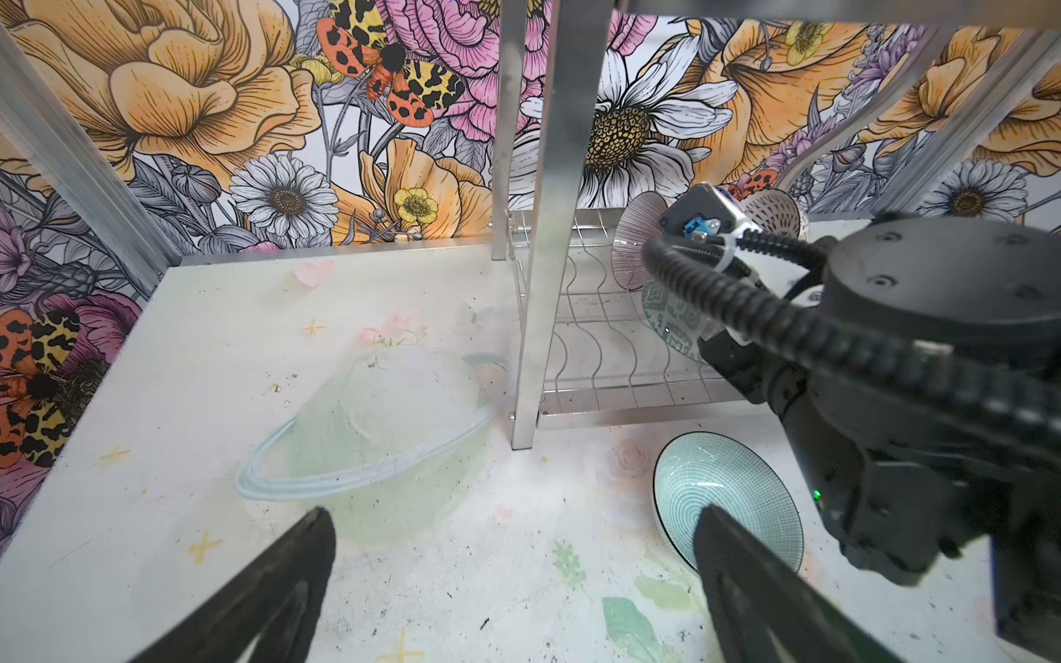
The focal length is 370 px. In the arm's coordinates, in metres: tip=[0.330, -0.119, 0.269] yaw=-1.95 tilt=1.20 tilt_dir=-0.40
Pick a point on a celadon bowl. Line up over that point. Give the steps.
Celadon bowl: at (723, 488)
Where the gripper would land: (497, 632)
Gap right in the picture ≈ 0.201 m
Gap up in the picture ≈ 0.092 m
Picture right, in the arm's axes = (cos(yaw), sin(yaw)) = (cos(-1.95), sin(-1.95)) = (-0.370, -0.929)
Picture up, in the arm's axes = (-sin(yaw), cos(yaw)) = (0.929, -0.370)
Move = gap right * picture right + gap up * picture up = 0.201 * (-0.370, -0.929) + 0.092 * (0.929, -0.370) = (0.011, -0.221) m
Target = tip + move = (0.330, -0.119) + (0.011, -0.221) = (0.341, -0.340) m
Distance to move = sqrt(0.011^2 + (-0.221)^2) = 0.221 m
Lined up before moving (within 0.02 m)? 0.221 >= 0.02, so no
